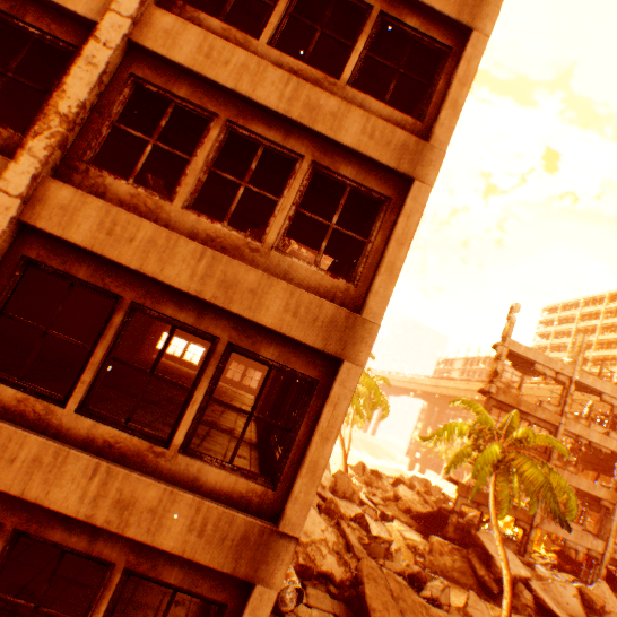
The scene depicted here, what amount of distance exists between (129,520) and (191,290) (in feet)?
9.58

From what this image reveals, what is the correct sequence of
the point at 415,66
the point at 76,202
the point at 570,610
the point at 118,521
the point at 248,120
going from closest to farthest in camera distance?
the point at 118,521 → the point at 76,202 → the point at 248,120 → the point at 415,66 → the point at 570,610

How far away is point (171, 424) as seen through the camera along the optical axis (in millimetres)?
7917

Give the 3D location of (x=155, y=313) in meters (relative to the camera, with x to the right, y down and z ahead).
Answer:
(-2.08, 0.08, 4.91)

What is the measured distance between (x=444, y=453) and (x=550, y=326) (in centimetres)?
3440

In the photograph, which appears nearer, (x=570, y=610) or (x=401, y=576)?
(x=401, y=576)

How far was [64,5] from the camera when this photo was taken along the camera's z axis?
17.3ft

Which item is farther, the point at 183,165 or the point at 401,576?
the point at 401,576

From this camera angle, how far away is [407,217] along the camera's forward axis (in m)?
5.53

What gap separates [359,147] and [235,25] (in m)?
5.37

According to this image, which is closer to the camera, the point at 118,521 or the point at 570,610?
the point at 118,521

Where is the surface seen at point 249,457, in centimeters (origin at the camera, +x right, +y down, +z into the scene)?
(-132, 332, 789)

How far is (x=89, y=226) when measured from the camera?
15.7 ft

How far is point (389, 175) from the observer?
5.75 metres

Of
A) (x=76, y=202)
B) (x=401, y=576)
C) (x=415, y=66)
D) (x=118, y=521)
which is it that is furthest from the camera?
(x=401, y=576)

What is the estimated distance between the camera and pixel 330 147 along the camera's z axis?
5674 millimetres

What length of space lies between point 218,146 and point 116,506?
504cm

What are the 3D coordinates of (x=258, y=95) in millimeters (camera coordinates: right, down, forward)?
(-747, -3138, 5488)

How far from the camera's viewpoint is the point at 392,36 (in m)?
7.22

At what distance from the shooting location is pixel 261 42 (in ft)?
19.0

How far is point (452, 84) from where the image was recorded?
6073mm

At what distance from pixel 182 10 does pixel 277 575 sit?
320 inches

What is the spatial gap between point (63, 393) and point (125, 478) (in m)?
3.49
